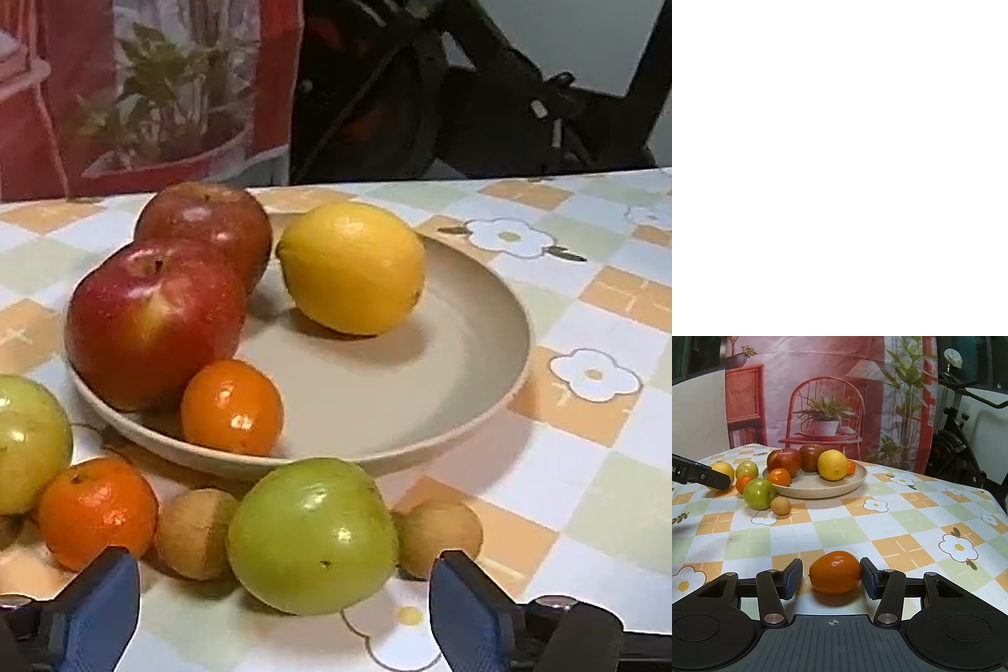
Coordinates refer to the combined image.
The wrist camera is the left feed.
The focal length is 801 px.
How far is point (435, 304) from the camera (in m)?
0.37
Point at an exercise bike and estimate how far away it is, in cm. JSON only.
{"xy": [511, 84], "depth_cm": 98.5}
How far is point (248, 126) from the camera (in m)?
1.29
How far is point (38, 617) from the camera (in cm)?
10.4
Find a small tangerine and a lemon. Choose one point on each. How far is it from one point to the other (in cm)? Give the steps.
Small tangerine: at (234, 407), depth ≈ 26.4 cm
Lemon: at (351, 282), depth ≈ 32.3 cm
Difference across the image ≈ 6.6 cm
Depth difference = 32.3 − 26.4 = 5.9 cm
Total distance = √(difference across the image² + depth difference²) = √(6.6² + 5.9²) = 8.9 cm
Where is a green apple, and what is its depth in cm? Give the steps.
Pixel: (313, 538)
Edges: (234, 575), (385, 503)
Size in pixels = √((385 − 234)² + (575 − 503)²) = 167 px
Real size ≈ 4.6 cm
Distance from the camera = focal length × real size ÷ size in pixels = 801 × 4.6 ÷ 167 = 22.1 cm
